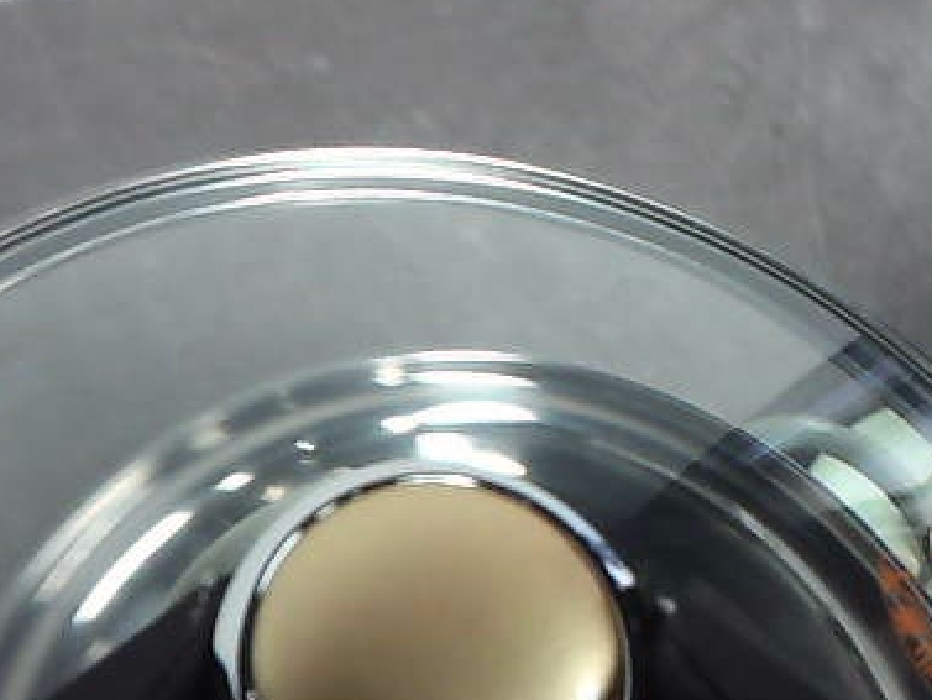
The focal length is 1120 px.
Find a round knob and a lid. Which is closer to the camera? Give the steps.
Round knob: pixel (438, 646), depth: about 10.3 cm
Lid: pixel (129, 392), depth: about 18.9 cm
Depths: 10.3 < 18.9
Closer: round knob
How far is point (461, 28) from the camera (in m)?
0.68
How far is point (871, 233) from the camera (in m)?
0.58
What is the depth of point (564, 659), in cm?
10.3
